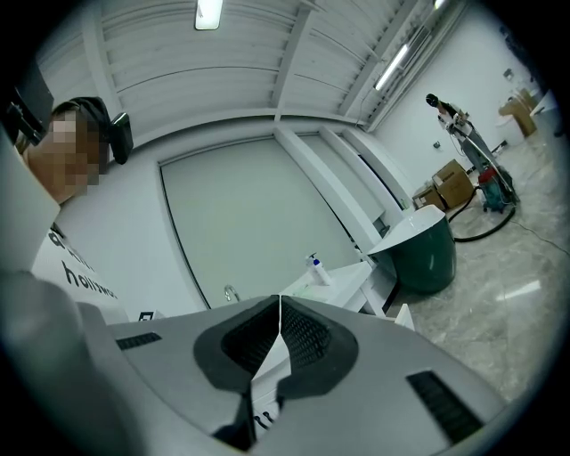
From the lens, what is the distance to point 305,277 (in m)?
0.912

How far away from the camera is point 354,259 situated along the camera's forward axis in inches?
54.08

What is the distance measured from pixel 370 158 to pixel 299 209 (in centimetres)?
217.8

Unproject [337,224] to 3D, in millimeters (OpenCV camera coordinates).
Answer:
(612, -59, 1484)

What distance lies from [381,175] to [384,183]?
0.185m

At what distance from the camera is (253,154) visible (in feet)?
5.060

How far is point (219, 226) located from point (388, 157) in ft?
12.216

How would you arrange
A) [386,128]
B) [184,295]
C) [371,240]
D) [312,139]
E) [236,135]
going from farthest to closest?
1. [386,128]
2. [312,139]
3. [236,135]
4. [371,240]
5. [184,295]

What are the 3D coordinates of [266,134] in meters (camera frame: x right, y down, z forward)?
(-0.245, -1.384, 1.693)

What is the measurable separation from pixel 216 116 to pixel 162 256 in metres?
1.576

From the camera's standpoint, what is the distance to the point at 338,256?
1.335m

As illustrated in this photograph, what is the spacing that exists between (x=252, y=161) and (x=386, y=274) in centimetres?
195.6

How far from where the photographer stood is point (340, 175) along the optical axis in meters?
1.847

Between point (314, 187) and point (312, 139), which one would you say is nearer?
point (314, 187)

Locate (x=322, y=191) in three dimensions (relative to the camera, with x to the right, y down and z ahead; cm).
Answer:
(47.0, -45.9, 155.2)

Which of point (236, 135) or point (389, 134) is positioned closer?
point (236, 135)

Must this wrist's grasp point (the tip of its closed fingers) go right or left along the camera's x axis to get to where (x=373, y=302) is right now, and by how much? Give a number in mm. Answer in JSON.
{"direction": "right", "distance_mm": 404}

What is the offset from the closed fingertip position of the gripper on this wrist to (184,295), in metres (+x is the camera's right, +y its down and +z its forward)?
(-0.609, 0.354, 0.573)

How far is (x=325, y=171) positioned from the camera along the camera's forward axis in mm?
1504

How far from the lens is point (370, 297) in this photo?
1.623 ft

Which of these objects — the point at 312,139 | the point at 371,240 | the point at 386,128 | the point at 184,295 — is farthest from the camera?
the point at 386,128

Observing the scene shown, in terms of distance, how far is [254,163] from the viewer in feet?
4.881

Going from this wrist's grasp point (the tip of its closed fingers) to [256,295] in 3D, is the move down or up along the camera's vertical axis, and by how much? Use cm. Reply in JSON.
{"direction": "down", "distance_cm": 45.6}

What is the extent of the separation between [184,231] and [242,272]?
0.611m

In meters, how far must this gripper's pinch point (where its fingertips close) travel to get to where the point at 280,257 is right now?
1.065

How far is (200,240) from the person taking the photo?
3.316 ft

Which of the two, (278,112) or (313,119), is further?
(313,119)
